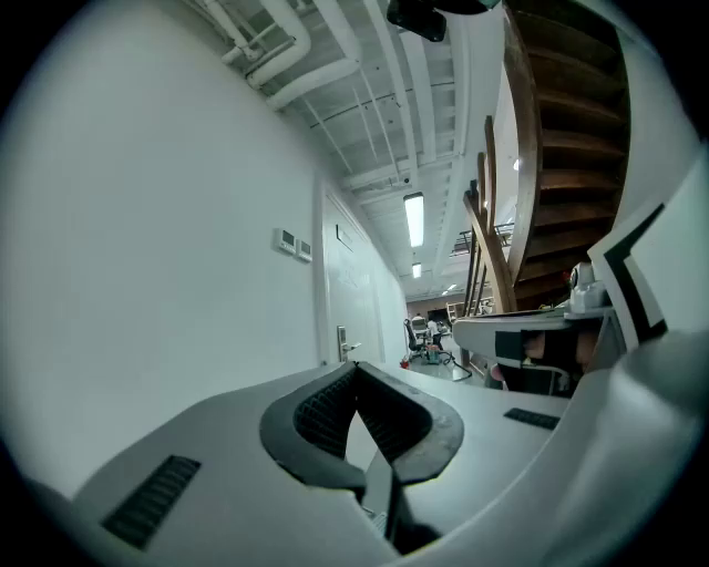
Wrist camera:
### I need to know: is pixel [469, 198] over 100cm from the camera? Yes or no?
yes

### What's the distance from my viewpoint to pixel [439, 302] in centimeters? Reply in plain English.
The camera is 402.0cm from pixel [439, 302].

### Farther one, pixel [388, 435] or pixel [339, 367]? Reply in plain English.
Probably pixel [339, 367].

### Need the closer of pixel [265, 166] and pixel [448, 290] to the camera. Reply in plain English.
The closer one is pixel [265, 166].

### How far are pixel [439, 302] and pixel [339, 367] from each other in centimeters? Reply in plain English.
That's roughly 449.9cm.

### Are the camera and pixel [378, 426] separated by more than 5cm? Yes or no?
yes

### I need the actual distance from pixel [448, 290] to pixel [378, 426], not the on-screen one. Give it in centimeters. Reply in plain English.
About 453.6cm, straight-line.

